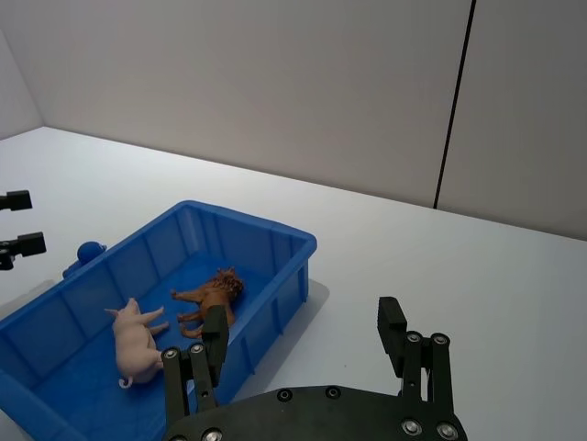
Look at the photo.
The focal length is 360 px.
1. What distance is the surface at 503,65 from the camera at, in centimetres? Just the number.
38.9
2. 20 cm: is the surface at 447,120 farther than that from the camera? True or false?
true
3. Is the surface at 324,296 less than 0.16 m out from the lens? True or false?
false
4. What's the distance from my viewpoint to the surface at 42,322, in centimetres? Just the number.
30.5
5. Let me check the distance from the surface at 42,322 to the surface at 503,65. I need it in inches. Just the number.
20.3
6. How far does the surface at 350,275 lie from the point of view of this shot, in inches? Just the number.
16.3
